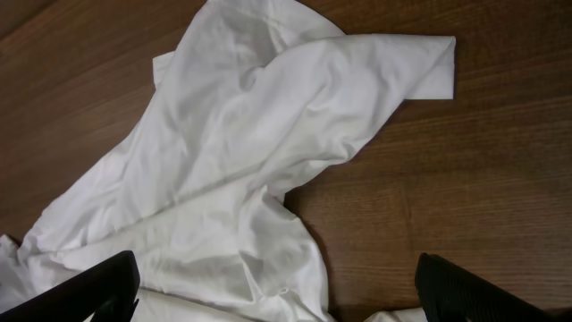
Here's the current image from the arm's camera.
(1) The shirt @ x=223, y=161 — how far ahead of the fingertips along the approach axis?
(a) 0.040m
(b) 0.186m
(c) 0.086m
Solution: (b) 0.186m
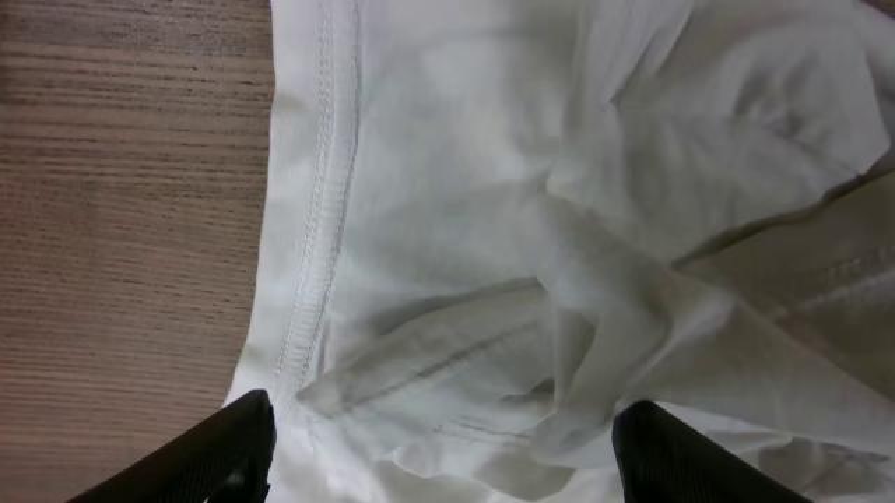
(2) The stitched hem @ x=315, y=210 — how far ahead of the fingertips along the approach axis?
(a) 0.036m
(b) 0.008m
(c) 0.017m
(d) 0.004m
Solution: (a) 0.036m
